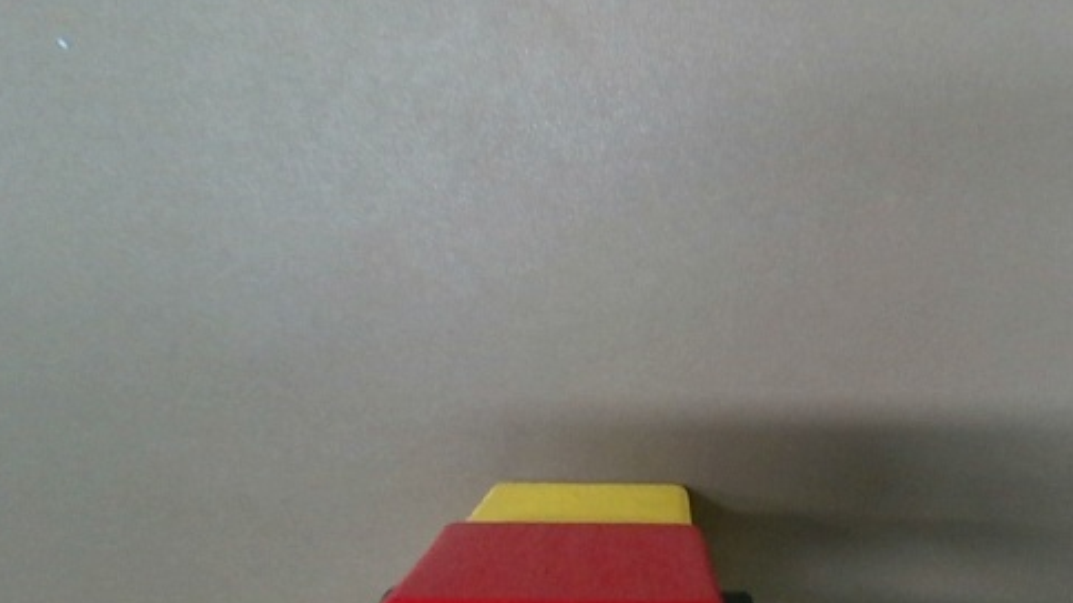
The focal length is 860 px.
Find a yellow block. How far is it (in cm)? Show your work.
Position in the image: (513, 502)
Opposite edges: (482, 502), (688, 504)
Apparent span = √((688 − 482)² + (504 − 502)²) = 206 px
Actual span ≈ 4.8 cm
Distance from the camera = focal length × actual span ÷ apparent span = 860 × 4.8 ÷ 206 = 20.0 cm
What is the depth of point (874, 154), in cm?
21.1
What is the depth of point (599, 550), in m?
0.148
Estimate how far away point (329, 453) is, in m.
0.223
